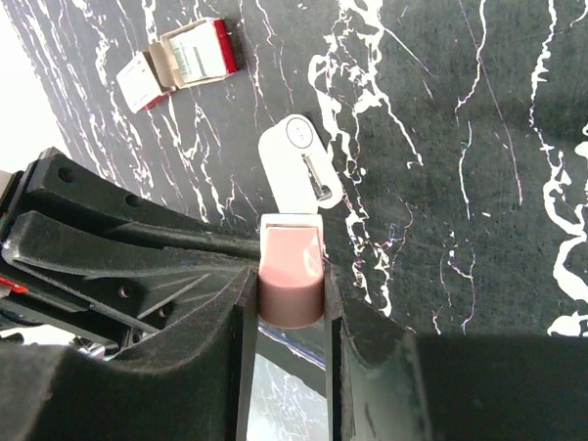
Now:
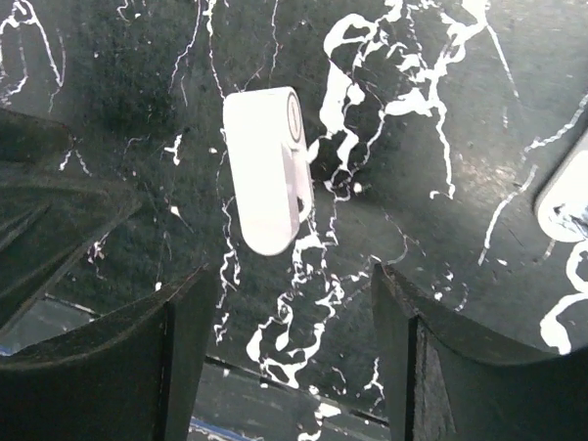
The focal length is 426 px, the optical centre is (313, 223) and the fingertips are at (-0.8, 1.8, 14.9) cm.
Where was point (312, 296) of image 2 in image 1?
[371, 263]
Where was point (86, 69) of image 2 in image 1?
[226, 134]
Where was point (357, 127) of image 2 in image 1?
[345, 128]
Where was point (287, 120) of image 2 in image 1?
[287, 136]
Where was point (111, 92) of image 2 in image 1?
[237, 143]
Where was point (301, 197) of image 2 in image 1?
[328, 186]
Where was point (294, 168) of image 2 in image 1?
[313, 167]
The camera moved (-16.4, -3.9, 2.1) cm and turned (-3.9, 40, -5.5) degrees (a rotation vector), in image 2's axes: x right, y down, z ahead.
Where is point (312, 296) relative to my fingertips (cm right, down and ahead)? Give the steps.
Same point in image 1: (371, 263)
Lens distortion: small
Corrected for the turn = (371, 263) rotated by (3.9, -40, 5.5) degrees = (41, 227)
Shift in x = 41 - 312 = -271 px
Pixels from centre = 41 - 313 = -272 px
Depth = (focal length * move right - pixels from centre * move ahead) / shift = (426 * (-16.4) - (-272) * 2.1) / (-271) = (-6986.4 - (-571.2)) / (-271) = -6415.2 / (-271) = 23.7 cm
Right of the camera = (x - centre x) * depth / focal length = (312 - 313) * 23.7 / 426 = -0.1 cm
Down from the camera = (y - centre y) * depth / focal length = (296 - 223) * 23.7 / 426 = 4.1 cm
From the fingertips = (right, down, depth) - fingertips = (-0.1, 4.1, 23.7) - (-0.8, 1.8, 14.9) = (0.7, 2.3, 8.8) cm
Between the fingers? no
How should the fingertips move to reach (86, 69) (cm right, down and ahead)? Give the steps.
Same point in image 1: (226, 134)
Lens distortion: small
Corrected for the turn = (226, 134) rotated by (3.9, -40, 5.5) degrees = (-211, 8)
Shift in x = -211 - 86 = -297 px
Pixels from centre = -211 - 313 = -524 px
Depth = (focal length * move right - pixels from centre * move ahead) / shift = (426 * (-16.4) - (-524) * 2.1) / (-297) = (-6986.4 - (-1100.4)) / (-297) = -5886 / (-297) = 19.8 cm
Right of the camera ≈ -10.7 cm
Down from the camera ≈ -7.2 cm
From the fingertips = (right, down, depth) - fingertips = (-10.7, -7.2, 19.8) - (-0.8, 1.8, 14.9) = (-9.9, -9.0, 4.9) cm
Between the fingers? no
